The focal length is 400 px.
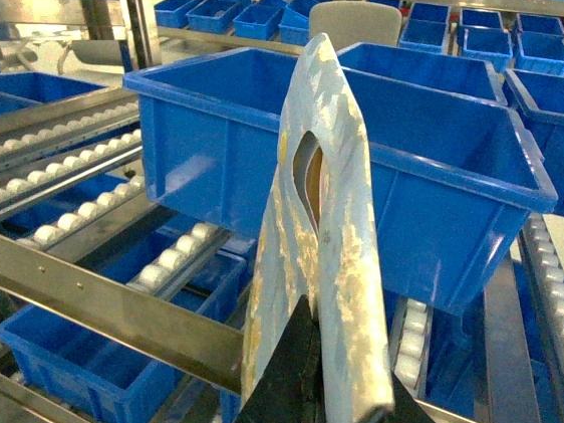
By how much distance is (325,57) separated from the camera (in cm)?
11.1

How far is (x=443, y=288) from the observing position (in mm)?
435

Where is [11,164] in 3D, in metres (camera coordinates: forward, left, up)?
(0.746, 0.507, 0.088)

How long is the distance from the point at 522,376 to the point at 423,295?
0.419ft

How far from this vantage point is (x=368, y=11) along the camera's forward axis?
5.620ft

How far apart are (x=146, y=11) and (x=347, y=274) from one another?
1123 millimetres

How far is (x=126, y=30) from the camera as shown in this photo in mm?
1029

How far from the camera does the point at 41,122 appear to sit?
0.89m

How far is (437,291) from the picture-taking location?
43.9 cm

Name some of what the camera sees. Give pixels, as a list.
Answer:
- flower gift bag (322, 215)

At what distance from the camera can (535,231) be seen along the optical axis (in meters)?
0.65

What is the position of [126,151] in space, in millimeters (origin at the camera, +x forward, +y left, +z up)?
(856, 332, 128)

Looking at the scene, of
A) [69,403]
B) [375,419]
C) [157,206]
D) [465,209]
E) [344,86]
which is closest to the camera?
[375,419]

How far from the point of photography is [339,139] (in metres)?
0.09

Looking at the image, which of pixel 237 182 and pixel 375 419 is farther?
pixel 237 182

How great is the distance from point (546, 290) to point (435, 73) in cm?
68.3

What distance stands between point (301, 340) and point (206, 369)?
38.0 cm

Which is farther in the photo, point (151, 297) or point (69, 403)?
point (69, 403)
